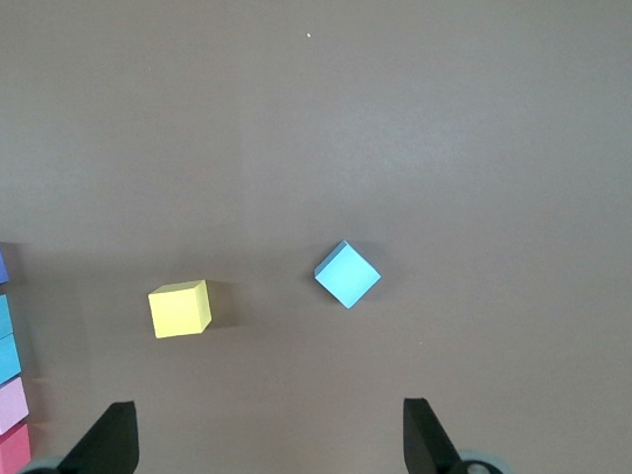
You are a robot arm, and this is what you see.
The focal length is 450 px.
The distance from the camera to point x=442, y=321 is 641 mm.
A string stretched from point x=151, y=77 to point x=442, y=321 would measure 524 mm.
The depth of point x=200, y=388 is 655 mm.
Measured from the camera, point x=471, y=410 is 655 mm away.
Point x=344, y=33 is at a depth of 599 mm.
From the viewpoint of this photo, point x=558, y=361 is 645 mm away.
Measured from the camera, point x=308, y=406 is 656 mm away.
